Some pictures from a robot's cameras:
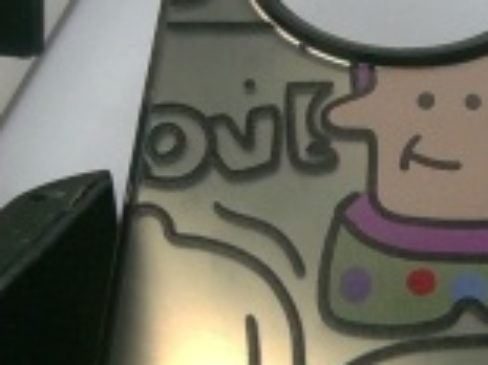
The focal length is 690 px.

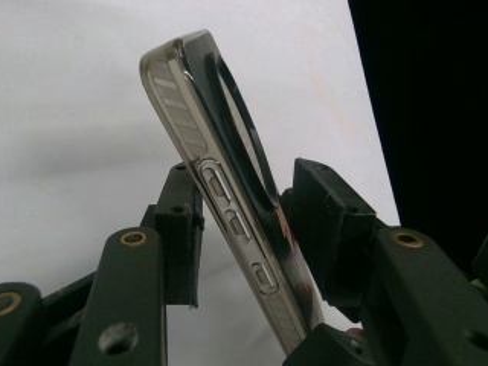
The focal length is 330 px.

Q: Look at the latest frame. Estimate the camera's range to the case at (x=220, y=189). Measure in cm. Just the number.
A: 8.4
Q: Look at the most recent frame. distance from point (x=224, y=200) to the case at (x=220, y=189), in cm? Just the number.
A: 0.3
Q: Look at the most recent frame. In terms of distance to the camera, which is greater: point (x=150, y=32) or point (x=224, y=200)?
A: point (x=150, y=32)
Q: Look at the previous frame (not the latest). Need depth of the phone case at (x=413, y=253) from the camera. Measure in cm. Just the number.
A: 7.9
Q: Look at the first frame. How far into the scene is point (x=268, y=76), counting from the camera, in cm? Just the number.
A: 9.7
